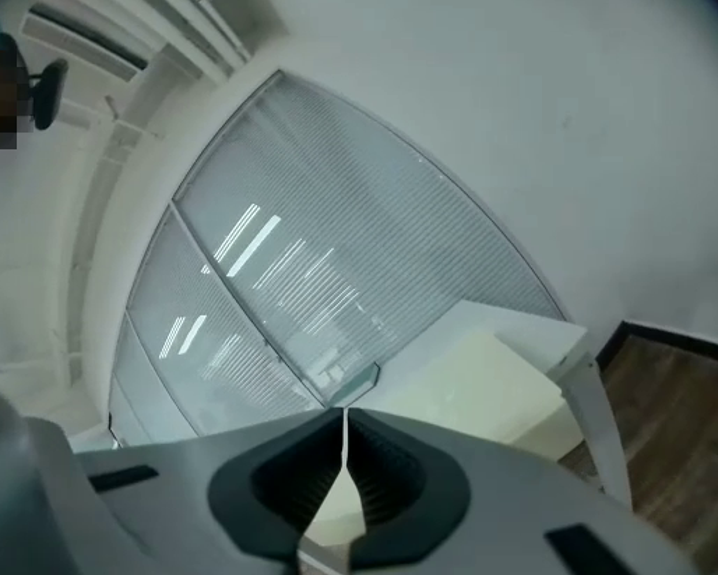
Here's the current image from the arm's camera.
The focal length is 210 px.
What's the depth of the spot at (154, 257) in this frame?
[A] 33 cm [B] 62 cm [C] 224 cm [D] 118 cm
[D]
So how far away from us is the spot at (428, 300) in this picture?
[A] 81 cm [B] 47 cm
[A]
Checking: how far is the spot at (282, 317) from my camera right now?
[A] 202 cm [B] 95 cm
[B]
